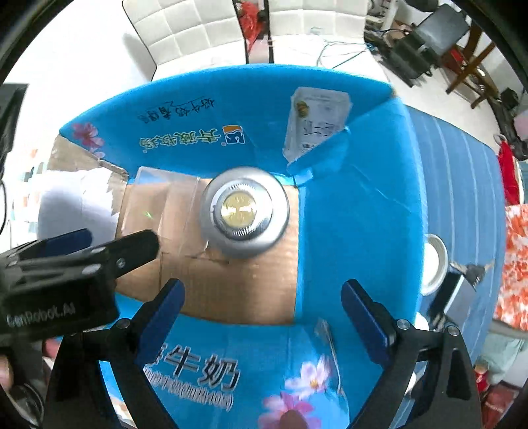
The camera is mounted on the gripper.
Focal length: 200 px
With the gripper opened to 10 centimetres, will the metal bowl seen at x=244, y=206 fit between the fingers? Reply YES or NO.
YES.
